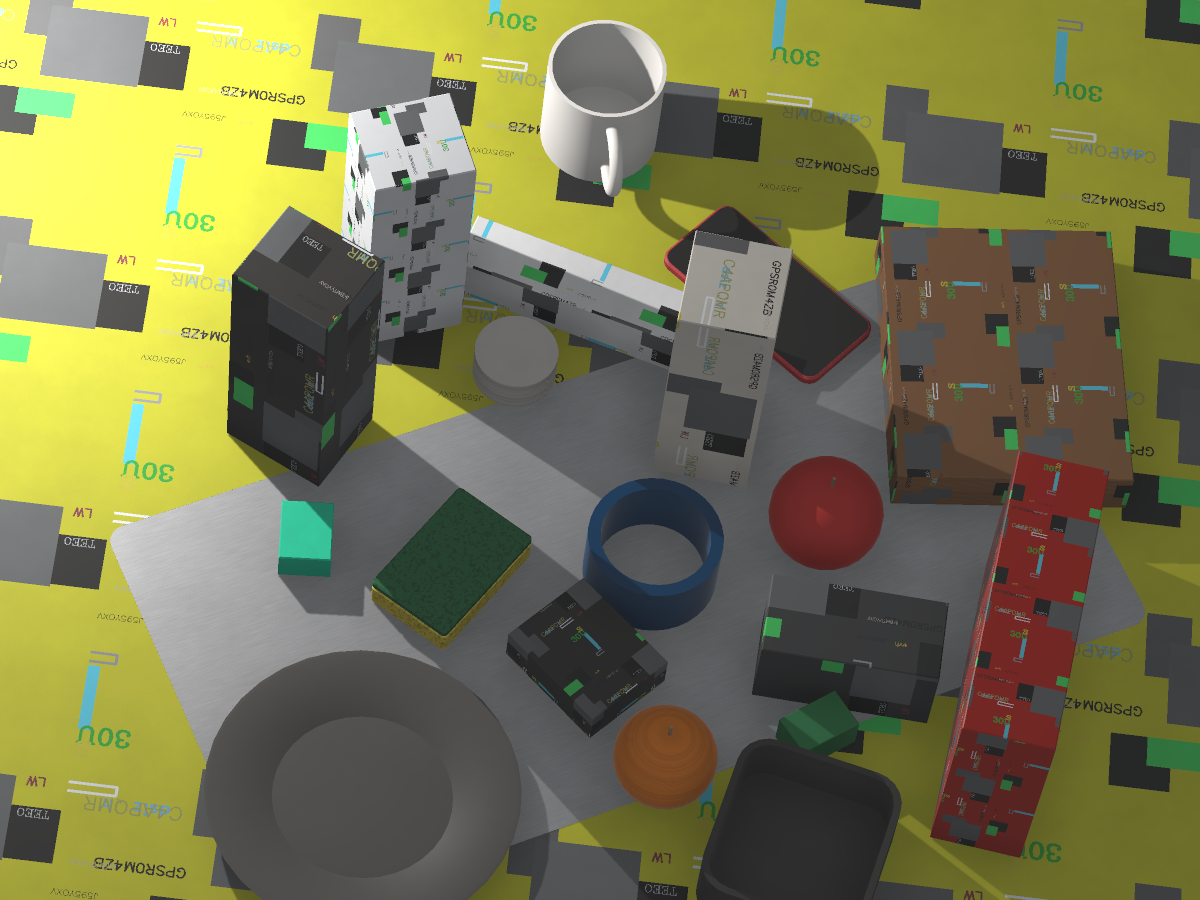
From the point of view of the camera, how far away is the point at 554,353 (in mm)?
3607

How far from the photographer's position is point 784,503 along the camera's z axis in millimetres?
3520

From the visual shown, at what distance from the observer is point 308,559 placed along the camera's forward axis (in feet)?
11.51

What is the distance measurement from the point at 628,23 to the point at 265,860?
74.7 cm

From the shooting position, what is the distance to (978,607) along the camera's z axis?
3.53 metres

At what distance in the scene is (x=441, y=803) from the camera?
3441 millimetres

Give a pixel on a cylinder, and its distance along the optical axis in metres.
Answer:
(515,361), 3.601 metres

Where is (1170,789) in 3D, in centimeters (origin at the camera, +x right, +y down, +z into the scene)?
(38.9, 23.1, 349.6)

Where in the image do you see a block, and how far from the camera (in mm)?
[306, 538], 3516 mm

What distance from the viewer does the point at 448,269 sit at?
140.82 inches

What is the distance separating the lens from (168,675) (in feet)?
11.42

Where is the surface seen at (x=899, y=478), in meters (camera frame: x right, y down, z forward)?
(0.208, 0.020, 3.566)

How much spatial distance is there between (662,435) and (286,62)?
17.05 inches

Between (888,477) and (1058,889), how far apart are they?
13.19 inches

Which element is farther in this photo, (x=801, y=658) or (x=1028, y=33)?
(x=1028, y=33)

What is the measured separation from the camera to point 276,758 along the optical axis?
3.45m

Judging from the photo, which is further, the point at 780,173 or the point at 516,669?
the point at 780,173

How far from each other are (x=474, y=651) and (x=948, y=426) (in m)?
0.37
